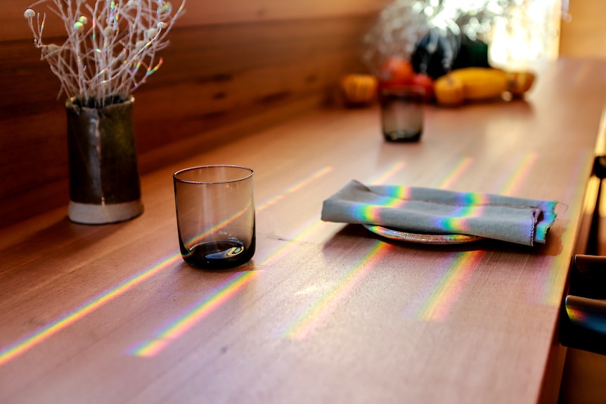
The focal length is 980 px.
Operator: From end to end, how long is the folded gray napkin? Round it. Spell it out.
Robot: twenty-four centimetres
Operator: The glazed vase at (102, 164) length? Round it. Spell it out.
Robot: thirteen centimetres
